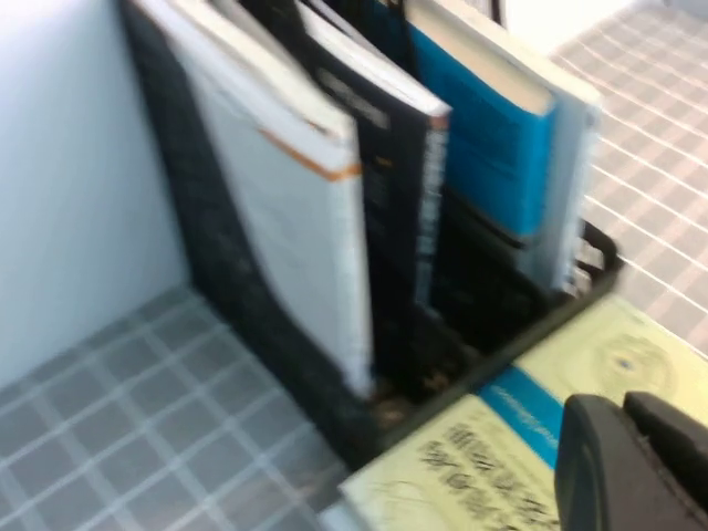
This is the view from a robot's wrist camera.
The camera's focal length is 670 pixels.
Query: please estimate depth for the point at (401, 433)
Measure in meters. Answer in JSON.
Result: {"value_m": 0.442}
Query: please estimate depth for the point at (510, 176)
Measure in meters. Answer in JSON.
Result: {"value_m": 0.452}
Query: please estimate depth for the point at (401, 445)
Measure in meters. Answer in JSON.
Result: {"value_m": 0.452}
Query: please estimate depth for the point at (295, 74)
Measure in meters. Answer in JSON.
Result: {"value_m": 0.335}
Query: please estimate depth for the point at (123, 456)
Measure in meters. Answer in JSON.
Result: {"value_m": 0.512}
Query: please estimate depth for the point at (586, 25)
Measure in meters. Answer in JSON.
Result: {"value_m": 0.986}
